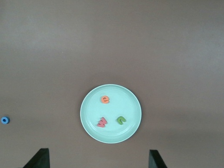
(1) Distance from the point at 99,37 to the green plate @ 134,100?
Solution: ~23.0 cm
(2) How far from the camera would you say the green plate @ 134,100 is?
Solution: ~54.7 cm
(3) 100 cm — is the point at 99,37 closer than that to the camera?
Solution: yes
